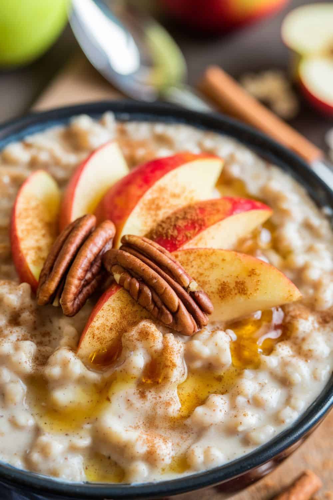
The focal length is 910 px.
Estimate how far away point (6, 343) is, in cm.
26.8
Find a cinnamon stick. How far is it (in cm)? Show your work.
Pixel: (254, 112)
Opposite edges: (204, 76), (319, 158)
Apparent size = sqrt((319 - 204)**2 + (158 - 76)**2) = 141 px
Real size ~ 5.9 cm
Distance from the camera = focal length * real size / apparent size = 910 * 5.9 / 141 = 38.1 cm
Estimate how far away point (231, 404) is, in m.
0.266
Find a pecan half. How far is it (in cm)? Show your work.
Pixel: (159, 283)
Opposite edges: (120, 248), (205, 324)
Apparent size = sqrt((205 - 120)**2 + (324 - 248)**2) = 114 px
Real size ~ 3.4 cm
Distance from the camera = focal length * real size / apparent size = 910 * 3.4 / 114 = 27.1 cm
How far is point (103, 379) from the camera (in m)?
0.266
